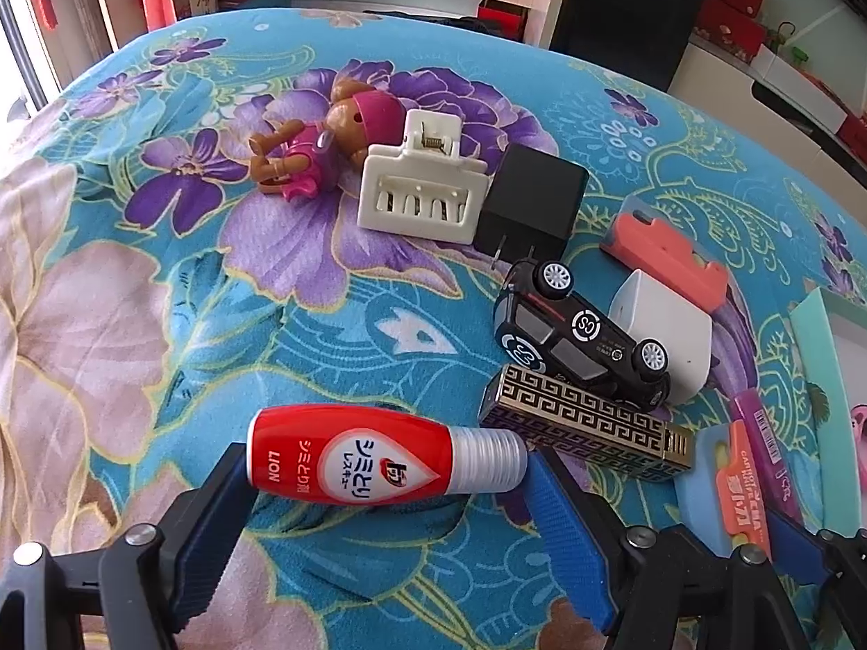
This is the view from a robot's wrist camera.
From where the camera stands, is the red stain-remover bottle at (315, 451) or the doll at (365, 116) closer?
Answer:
the red stain-remover bottle
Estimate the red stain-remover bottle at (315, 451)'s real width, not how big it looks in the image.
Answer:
1.0 inches
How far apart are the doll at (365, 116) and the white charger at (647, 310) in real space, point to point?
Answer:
5.8 inches
